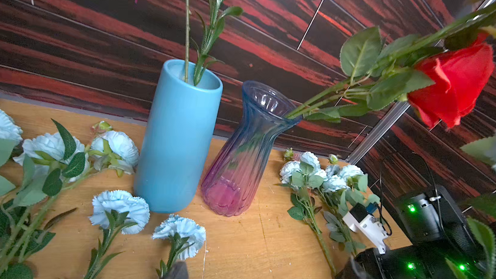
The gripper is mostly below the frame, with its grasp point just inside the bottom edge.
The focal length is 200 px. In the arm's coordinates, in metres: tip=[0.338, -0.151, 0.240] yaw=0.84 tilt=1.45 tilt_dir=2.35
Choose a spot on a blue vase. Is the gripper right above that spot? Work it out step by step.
Blue vase: pixel (186, 105)
Where the gripper would land: below the image
Error right in the image ≈ -0.080 m
Error up in the image ≈ 0.174 m
Image right, in the arm's axes = (cos(yaw), sin(yaw)) = (cos(0.84), sin(0.84)) = (0.667, 0.745)
Image up, in the arm's axes = (-sin(yaw), cos(yaw)) = (-0.745, 0.667)
Move = error right · image right + error up · image up = -0.080 · (0.667, 0.745) + 0.174 · (-0.745, 0.667) = (-0.183, 0.056) m
Target = tip + move = (0.338, -0.151) + (-0.183, 0.056) = (0.155, -0.095) m
Length of the move = √((-0.183)² + 0.056²) = 0.191 m
Lined up (within 0.02 m)? 0.191 ≥ 0.02, so no
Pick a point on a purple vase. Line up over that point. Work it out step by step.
Purple vase: pixel (232, 178)
Where the gripper would land: below the image
Error right in the image ≈ 0.016 m
Error up in the image ≈ 0.207 m
Image right, in the arm's axes = (cos(yaw), sin(yaw)) = (cos(0.84), sin(0.84)) = (0.667, 0.745)
Image up, in the arm's axes = (-sin(yaw), cos(yaw)) = (-0.745, 0.667)
Move = error right · image right + error up · image up = 0.016 · (0.667, 0.745) + 0.207 · (-0.745, 0.667) = (-0.144, 0.150) m
Target = tip + move = (0.338, -0.151) + (-0.144, 0.150) = (0.194, -0.001) m
Length of the move = √((-0.144)² + 0.150²) = 0.208 m
Already lined up (within 0.02 m)? 0.208 ≥ 0.02, so no
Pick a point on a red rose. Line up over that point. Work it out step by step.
Red rose: pixel (460, 70)
Where the gripper would land: below the image
Error right in the image ≈ 0.116 m
Error up in the image ≈ 0.118 m
Image right, in the arm's axes = (cos(yaw), sin(yaw)) = (cos(0.84), sin(0.84)) = (0.667, 0.745)
Image up, in the arm's axes = (-sin(yaw), cos(yaw)) = (-0.745, 0.667)
Move = error right · image right + error up · image up = 0.116 · (0.667, 0.745) + 0.118 · (-0.745, 0.667) = (-0.011, 0.165) m
Target = tip + move = (0.338, -0.151) + (-0.011, 0.165) = (0.327, 0.014) m
Length of the move = √((-0.011)² + 0.165²) = 0.165 m
Already lined up (within 0.02 m)? 0.165 ≥ 0.02, so no
